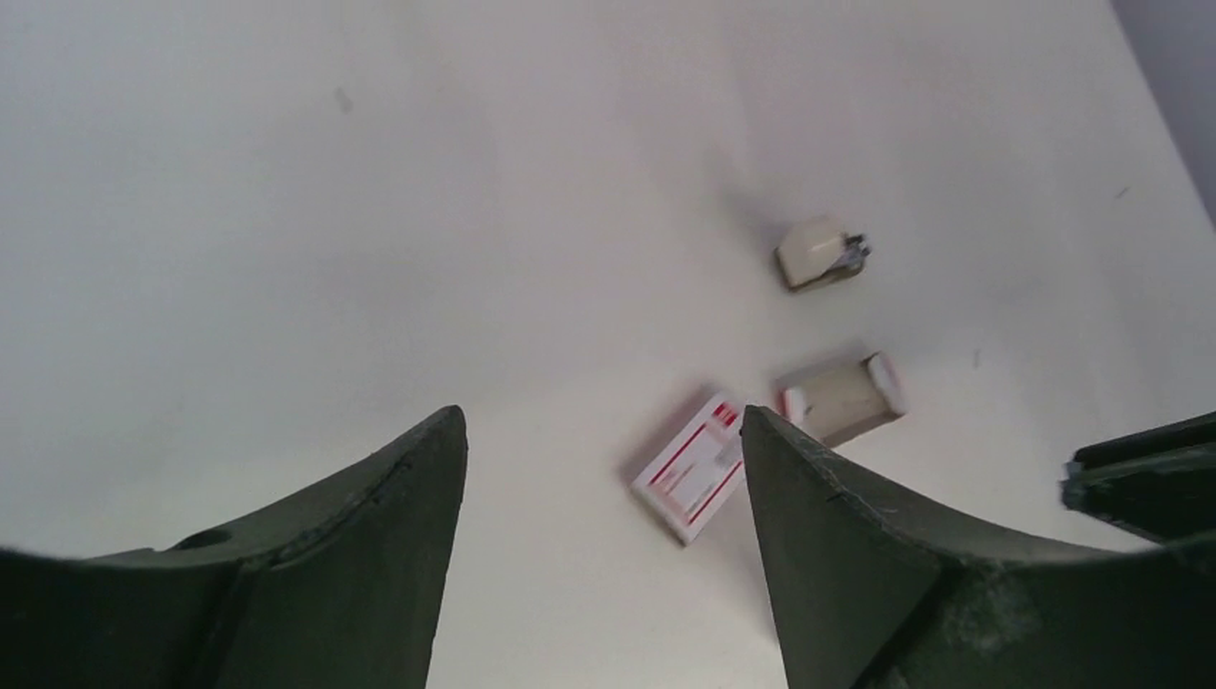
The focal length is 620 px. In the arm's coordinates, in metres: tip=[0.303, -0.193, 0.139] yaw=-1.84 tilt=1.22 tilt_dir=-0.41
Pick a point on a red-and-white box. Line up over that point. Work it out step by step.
Red-and-white box: at (690, 480)
Spot straight below the gripper: (498, 477)
Error right in the image ~ 0.083 m
Error up in the image ~ 0.000 m
Image right, in the arm's axes = (cos(yaw), sin(yaw)) = (cos(-1.84), sin(-1.84)) = (-0.266, -0.964)
Image up, in the arm's axes = (-sin(yaw), cos(yaw)) = (0.964, -0.266)
Move = error right * image right + error up * image up = 0.083 * (-0.266, -0.964) + 0.000 * (0.964, -0.266) = (-0.022, -0.080) m
New position = tip + move = (0.303, -0.193) + (-0.022, -0.080) = (0.281, -0.273) m
Length of the move = sqrt((-0.022)**2 + (-0.080)**2) = 0.083 m
Lined up before moving (within 0.02 m)? 0.083 >= 0.02, so no
